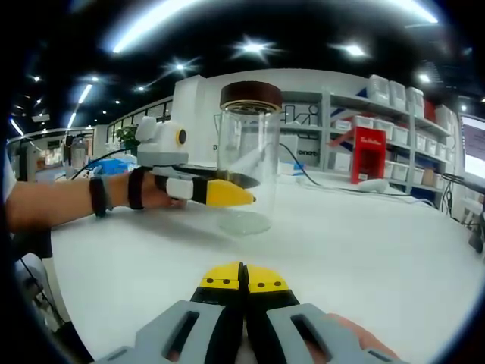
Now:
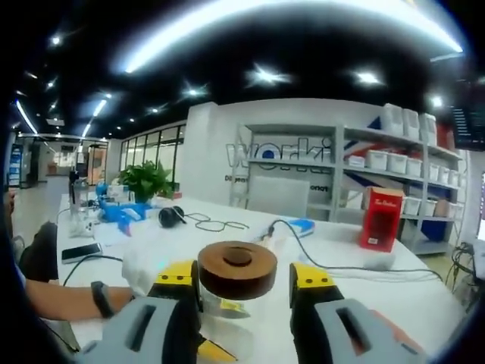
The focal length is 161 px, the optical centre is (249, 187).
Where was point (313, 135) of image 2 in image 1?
[300, 102]
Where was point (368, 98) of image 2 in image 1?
[355, 70]
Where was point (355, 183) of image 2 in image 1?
[342, 148]
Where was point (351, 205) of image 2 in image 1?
[339, 167]
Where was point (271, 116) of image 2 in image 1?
hidden
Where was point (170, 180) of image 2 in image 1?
hidden
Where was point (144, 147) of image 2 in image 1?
hidden
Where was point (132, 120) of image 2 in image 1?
[118, 102]
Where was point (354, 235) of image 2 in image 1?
[345, 179]
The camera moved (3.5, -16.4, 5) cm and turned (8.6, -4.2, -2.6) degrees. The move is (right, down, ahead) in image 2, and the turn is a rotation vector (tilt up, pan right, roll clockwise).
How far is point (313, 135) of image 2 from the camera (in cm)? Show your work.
Match in image 1: (300, 102)
Lens distortion: too large to triangulate
Depth ≈ 240.3 cm
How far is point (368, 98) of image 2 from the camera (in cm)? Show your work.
Match in image 1: (355, 70)
Lens distortion: too large to triangulate
Depth ≈ 194.9 cm
